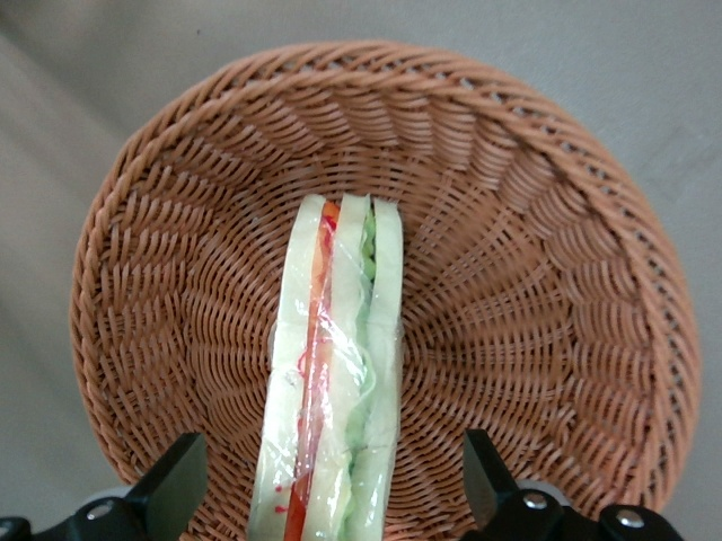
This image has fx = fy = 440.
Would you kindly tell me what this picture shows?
It shows a clear-wrapped sandwich lying in a round wicker basket, with a gripper's dark fingers at the lower edge.

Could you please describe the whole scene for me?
A round, brown woven basket sits on a plain grey surface, seen from above. Inside it is a sandwich in clear wrapping, with white bread and red and green fillings showing. Two dark gripper fingers reach in from the bottom corners of the view.

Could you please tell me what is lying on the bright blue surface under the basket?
The surface under the basket is actually grey, not blue.

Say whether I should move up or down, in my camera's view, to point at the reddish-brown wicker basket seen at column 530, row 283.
up

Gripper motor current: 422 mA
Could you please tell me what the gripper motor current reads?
It reads 422 mA.

